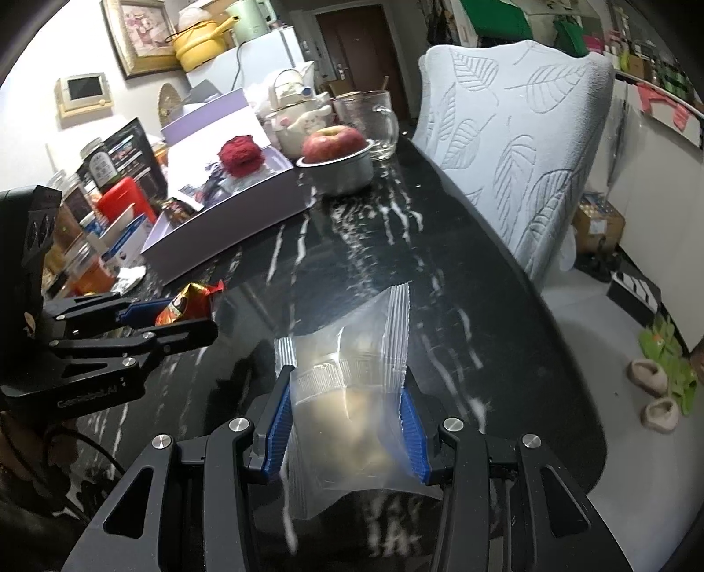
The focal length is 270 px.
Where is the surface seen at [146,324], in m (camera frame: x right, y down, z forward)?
(-0.140, 0.017, 0.151)

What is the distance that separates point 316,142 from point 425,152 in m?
0.36

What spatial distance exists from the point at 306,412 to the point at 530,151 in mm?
368

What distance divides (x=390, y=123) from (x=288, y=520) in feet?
1.44

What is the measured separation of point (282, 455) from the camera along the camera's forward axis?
0.08m

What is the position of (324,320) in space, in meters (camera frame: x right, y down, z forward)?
(-0.016, 0.015, 0.195)

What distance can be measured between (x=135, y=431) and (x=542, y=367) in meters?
0.31

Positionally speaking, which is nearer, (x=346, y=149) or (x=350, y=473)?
(x=350, y=473)

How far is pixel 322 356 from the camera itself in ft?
0.41

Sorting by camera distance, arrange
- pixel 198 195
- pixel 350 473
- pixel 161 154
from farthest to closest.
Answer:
pixel 161 154 → pixel 198 195 → pixel 350 473

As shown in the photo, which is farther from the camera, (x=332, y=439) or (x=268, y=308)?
(x=268, y=308)

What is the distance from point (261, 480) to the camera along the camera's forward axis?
0.203 ft

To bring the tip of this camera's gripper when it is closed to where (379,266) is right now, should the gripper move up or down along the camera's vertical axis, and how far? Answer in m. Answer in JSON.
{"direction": "up", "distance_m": 0.064}

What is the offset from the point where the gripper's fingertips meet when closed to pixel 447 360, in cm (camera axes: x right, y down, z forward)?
(5.9, -0.1, 2.1)

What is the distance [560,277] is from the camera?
96.8 centimetres

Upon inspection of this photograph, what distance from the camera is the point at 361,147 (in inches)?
10.74

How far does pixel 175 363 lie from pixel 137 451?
0.297 ft

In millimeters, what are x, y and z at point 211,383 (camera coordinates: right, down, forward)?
(-102, 63, 180)

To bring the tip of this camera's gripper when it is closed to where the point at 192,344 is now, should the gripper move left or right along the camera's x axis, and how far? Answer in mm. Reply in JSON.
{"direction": "left", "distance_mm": 91}

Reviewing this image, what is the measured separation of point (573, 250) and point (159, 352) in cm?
146.4

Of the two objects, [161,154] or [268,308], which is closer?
[268,308]

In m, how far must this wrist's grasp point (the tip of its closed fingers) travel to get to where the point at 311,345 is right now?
0.02

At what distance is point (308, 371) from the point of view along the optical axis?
0.12 m

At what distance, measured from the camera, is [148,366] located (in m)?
0.10

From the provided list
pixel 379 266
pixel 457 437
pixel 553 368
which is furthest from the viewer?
pixel 379 266

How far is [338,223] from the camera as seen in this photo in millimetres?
279

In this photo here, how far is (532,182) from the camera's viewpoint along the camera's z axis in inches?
9.94
